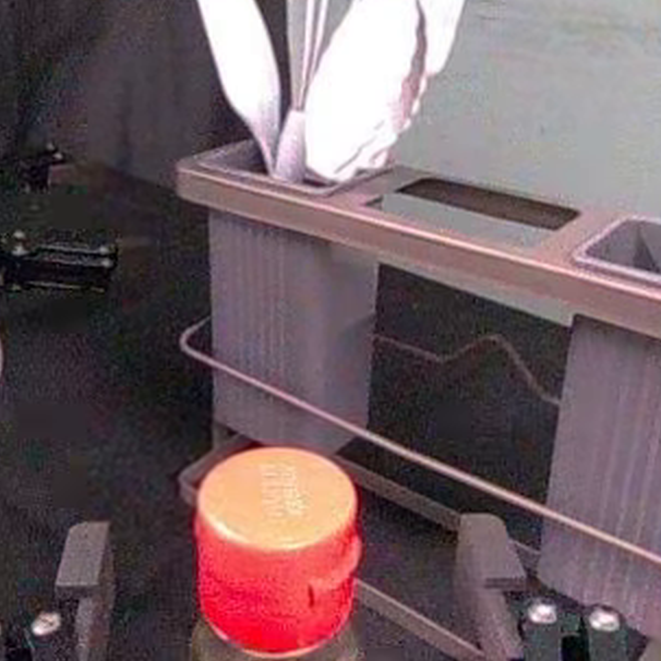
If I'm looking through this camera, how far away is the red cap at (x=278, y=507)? 0.155 metres
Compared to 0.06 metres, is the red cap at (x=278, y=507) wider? nope
